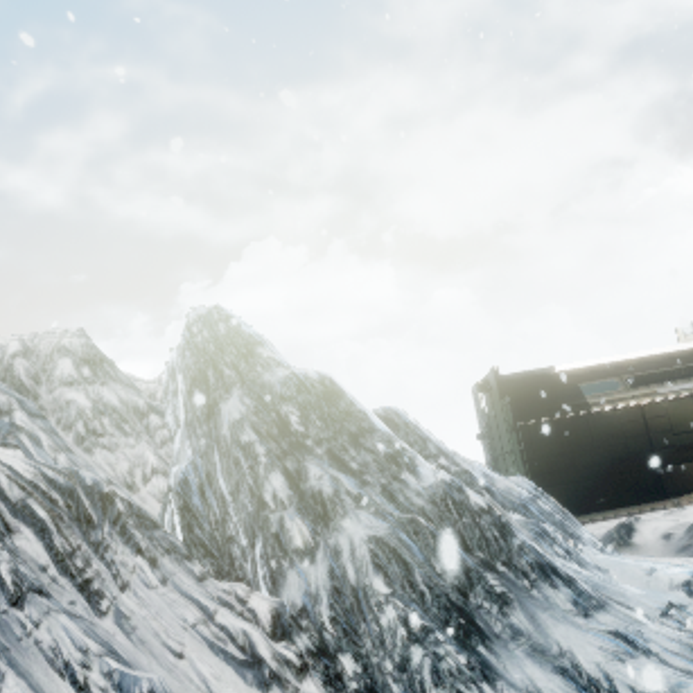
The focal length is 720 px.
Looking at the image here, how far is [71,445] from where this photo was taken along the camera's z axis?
9397 millimetres

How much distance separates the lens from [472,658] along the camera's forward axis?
593 centimetres

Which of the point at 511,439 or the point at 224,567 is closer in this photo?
the point at 224,567

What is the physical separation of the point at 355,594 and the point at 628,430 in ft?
53.8

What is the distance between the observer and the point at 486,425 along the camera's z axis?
2800 cm

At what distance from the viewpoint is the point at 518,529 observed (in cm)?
696

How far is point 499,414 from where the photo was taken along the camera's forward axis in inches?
940

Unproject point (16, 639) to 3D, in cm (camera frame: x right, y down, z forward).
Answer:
(-172, 152, 422)

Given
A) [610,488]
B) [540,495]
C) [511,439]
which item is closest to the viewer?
[540,495]

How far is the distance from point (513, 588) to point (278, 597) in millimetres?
2120

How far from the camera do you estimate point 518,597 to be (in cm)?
639

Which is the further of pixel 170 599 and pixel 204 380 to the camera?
pixel 204 380

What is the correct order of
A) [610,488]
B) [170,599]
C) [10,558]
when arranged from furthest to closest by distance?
[610,488] → [170,599] → [10,558]

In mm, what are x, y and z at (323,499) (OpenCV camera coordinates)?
(-184, 1446, 7291)

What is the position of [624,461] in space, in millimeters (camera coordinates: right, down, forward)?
(7937, 3202, 20602)

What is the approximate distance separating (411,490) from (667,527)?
35.7ft

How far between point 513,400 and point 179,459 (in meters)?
14.4

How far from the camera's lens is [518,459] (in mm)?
22123

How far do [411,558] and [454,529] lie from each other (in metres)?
0.60

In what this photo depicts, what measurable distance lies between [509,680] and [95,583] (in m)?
3.11

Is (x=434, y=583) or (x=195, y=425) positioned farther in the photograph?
(x=195, y=425)

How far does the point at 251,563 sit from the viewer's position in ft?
24.8

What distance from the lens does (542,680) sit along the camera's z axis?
5735 millimetres
